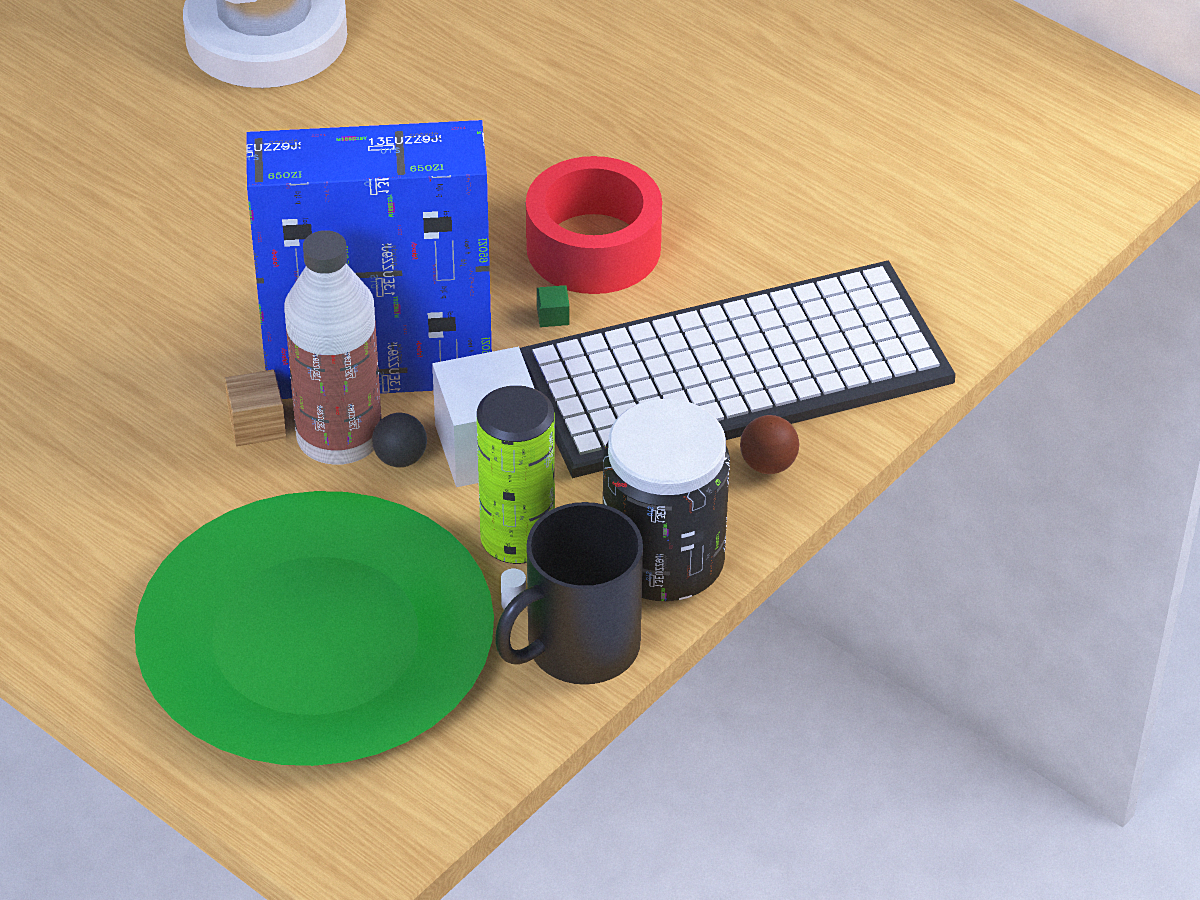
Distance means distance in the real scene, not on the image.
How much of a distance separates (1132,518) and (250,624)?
1065 mm

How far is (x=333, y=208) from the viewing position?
2.222 metres

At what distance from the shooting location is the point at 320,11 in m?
2.612

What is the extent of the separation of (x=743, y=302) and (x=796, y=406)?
11.2 centimetres

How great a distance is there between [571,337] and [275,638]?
35.1 centimetres

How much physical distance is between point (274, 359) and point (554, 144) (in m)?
0.354

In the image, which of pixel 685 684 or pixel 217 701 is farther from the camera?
pixel 685 684

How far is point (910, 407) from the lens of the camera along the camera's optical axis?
2354 millimetres

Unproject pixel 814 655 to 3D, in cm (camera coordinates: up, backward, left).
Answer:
(-22.1, -341.2, -23.0)

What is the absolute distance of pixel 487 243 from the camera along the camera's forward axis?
2.258 metres

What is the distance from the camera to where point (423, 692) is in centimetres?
215.2

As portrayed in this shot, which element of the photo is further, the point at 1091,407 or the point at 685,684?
the point at 685,684

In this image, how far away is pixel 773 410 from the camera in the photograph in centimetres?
233.2

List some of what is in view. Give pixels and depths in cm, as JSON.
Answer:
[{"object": "ball", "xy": [769, 444], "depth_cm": 227.7}, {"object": "can", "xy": [514, 468], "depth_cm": 216.9}]

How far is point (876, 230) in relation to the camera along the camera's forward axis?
2486mm

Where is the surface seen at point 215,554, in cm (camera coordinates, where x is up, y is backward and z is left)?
(-7.4, -223.5, 27.1)

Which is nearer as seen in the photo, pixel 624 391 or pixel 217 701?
pixel 217 701

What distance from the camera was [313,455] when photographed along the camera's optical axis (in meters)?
2.312
